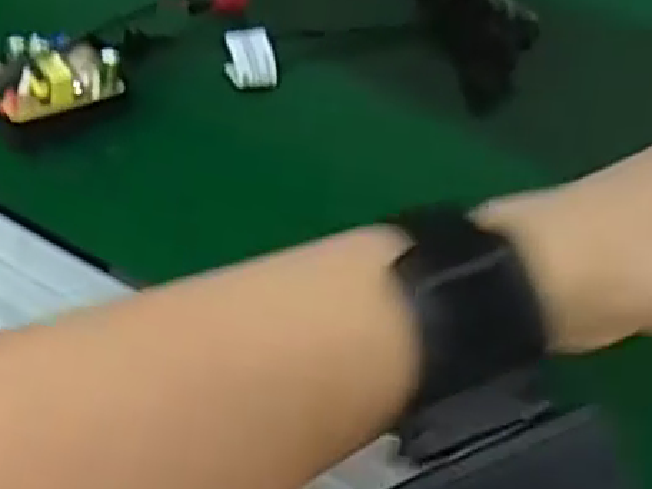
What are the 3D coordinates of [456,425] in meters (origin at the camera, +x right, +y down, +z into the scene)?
(0.034, 0.047, 0.258)

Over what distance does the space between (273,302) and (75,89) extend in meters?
0.203

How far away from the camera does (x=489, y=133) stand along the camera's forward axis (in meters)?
0.455

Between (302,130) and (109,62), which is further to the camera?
(302,130)

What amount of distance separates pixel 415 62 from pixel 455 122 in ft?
0.166

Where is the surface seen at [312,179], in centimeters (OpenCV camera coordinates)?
(-0.6, -3.0, 45.9)

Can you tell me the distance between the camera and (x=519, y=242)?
24.6cm

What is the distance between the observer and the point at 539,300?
0.804ft

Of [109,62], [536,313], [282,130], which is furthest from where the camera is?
[282,130]

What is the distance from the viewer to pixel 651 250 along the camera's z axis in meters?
0.254

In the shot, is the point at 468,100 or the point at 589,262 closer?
the point at 589,262

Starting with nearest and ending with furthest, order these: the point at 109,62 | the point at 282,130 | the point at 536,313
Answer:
the point at 536,313 < the point at 109,62 < the point at 282,130

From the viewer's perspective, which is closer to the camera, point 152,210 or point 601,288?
point 601,288

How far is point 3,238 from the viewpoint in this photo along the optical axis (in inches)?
15.41

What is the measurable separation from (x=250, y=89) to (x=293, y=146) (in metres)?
0.033

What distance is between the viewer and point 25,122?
402 mm

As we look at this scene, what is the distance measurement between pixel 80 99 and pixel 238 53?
0.075 meters

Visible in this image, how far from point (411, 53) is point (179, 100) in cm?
12.1

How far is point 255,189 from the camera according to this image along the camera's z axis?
460mm

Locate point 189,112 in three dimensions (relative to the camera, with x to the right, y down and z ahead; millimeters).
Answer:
(-62, -60, 448)

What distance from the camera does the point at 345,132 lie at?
453 mm

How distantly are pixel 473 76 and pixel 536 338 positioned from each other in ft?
0.764

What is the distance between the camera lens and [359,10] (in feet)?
1.634
